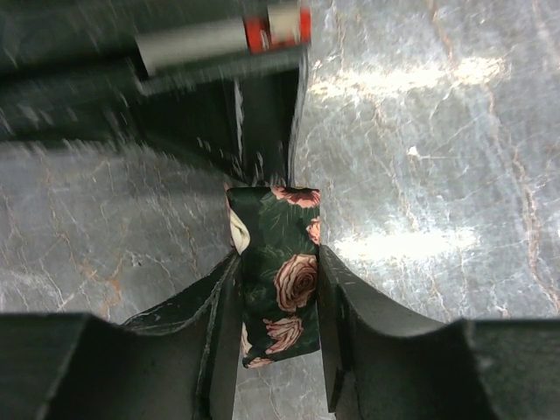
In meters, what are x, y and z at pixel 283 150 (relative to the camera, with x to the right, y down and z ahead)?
(-0.001, -0.025, 0.143)

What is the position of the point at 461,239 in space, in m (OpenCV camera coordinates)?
(0.097, 0.015, 0.188)

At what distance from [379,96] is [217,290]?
136 mm

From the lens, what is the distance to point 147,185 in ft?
0.619

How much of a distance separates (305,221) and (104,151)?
128 mm

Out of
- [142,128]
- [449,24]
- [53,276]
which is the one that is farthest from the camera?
[53,276]

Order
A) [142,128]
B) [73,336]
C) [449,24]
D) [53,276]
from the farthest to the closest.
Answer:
[53,276], [449,24], [142,128], [73,336]

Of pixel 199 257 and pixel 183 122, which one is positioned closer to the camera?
pixel 183 122

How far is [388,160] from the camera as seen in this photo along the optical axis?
0.184 m

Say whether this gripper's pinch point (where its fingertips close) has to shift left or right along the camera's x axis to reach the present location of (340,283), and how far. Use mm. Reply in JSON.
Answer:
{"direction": "right", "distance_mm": 18}

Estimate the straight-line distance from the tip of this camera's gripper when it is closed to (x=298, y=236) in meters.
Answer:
0.024

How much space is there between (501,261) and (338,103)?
0.126 metres

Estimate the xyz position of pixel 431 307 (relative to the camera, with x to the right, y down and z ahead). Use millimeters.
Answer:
(83, 55, 194)

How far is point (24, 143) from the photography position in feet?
0.310

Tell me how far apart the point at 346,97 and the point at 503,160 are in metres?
0.091

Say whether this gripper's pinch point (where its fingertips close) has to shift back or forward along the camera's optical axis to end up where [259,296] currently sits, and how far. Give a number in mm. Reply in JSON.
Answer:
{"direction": "back", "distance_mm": 19}

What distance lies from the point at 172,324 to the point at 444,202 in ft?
0.529

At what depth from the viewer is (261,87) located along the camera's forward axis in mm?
119

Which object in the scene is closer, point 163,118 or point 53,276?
point 163,118

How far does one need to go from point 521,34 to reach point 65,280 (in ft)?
0.924

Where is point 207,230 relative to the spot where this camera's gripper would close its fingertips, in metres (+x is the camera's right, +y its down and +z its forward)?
(-0.041, -0.008, 0.042)

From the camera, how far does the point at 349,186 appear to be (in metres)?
0.186

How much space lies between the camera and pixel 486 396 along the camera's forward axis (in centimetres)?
3.0

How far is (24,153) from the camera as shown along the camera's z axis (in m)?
0.189

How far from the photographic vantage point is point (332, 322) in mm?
89

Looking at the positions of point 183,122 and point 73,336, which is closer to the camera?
point 73,336

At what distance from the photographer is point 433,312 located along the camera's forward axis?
19.4 centimetres
